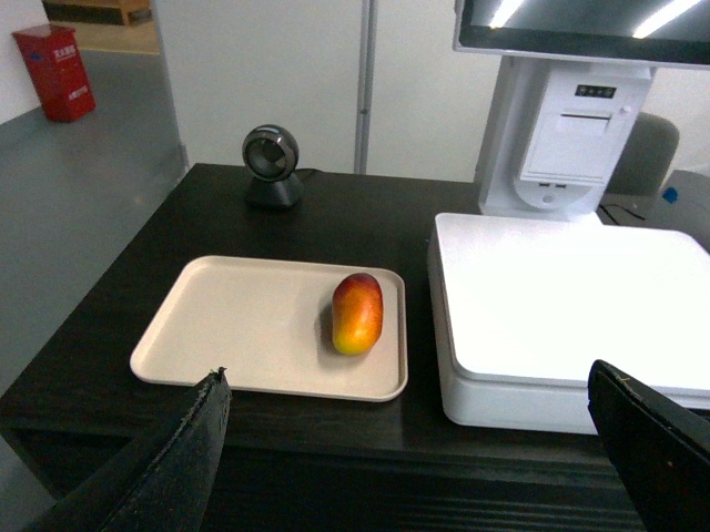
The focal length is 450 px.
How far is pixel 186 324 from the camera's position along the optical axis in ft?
1.779

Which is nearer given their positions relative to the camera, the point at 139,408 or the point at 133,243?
the point at 139,408

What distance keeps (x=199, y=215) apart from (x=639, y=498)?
2.412 feet

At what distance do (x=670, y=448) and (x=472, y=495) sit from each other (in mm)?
435

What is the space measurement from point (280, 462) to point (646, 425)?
417mm

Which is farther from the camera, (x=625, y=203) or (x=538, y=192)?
(x=625, y=203)

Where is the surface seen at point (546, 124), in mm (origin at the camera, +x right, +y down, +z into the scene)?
(231, -194, 569)

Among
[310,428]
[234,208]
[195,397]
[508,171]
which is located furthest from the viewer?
[234,208]

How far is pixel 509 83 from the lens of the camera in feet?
1.939

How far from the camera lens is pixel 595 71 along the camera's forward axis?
527mm

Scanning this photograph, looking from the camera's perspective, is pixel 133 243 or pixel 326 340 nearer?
pixel 326 340

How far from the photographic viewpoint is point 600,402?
0.312 feet

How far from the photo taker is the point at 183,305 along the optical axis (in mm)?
566

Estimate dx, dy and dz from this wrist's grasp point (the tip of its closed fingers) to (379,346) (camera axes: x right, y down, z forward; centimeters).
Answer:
(0.8, 6.0, 43.0)

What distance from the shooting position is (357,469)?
441 mm

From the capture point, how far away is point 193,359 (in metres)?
0.500

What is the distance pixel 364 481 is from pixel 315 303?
0.744 ft

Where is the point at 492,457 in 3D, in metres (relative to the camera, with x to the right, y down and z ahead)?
(0.121, 0.173, 0.426)

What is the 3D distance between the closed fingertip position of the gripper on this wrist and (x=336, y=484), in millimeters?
405

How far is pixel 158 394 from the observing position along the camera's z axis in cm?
46.7

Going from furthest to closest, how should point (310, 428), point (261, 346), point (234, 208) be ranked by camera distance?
point (234, 208) > point (261, 346) > point (310, 428)

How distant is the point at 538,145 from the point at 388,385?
0.368m

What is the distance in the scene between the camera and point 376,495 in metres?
0.463

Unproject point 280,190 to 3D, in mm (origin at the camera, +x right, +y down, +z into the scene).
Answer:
(-142, -144, 746)

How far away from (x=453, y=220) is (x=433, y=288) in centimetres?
10.4

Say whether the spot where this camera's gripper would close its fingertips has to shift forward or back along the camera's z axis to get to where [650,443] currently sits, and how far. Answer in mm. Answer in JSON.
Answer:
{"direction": "back", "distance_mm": 20}

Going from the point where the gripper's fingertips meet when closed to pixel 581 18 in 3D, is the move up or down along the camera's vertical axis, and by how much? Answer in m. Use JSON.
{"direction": "up", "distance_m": 0.302}
